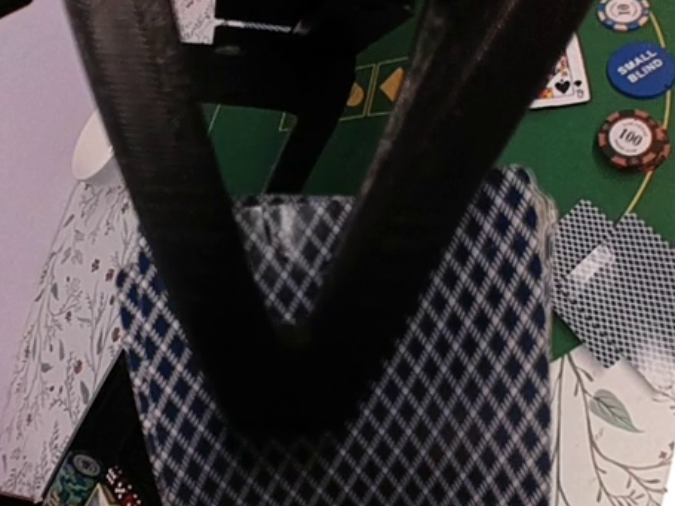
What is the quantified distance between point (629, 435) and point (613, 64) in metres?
0.234

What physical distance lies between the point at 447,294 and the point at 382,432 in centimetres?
2.0

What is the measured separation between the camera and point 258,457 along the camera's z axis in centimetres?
6.4

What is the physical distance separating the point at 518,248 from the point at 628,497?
0.228 m

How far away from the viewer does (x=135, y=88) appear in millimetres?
41

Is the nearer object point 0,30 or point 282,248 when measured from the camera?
point 282,248

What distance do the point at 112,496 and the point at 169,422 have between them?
15.37 inches

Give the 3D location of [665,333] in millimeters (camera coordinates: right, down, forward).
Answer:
(169, 42, 222)

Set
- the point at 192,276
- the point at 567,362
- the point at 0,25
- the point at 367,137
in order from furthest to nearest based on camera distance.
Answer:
the point at 0,25 > the point at 367,137 > the point at 567,362 > the point at 192,276

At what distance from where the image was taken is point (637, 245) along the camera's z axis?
0.243m

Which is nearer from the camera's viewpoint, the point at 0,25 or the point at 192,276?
the point at 192,276

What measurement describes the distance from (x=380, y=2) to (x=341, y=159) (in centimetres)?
27.9

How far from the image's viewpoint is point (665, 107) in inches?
10.28

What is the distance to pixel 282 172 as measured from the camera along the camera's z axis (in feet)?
0.513

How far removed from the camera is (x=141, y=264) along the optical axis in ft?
0.212

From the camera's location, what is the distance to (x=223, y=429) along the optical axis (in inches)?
2.54

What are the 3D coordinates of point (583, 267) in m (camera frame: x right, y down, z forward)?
(0.137, 0.008, 0.259)

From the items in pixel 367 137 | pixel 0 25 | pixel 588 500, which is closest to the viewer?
pixel 588 500

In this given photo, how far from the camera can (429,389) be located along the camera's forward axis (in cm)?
6.2

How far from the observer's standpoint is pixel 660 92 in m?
0.264

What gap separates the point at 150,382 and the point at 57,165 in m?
0.668

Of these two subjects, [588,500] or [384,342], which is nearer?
[384,342]

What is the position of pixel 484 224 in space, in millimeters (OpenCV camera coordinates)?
(19, -4, 63)
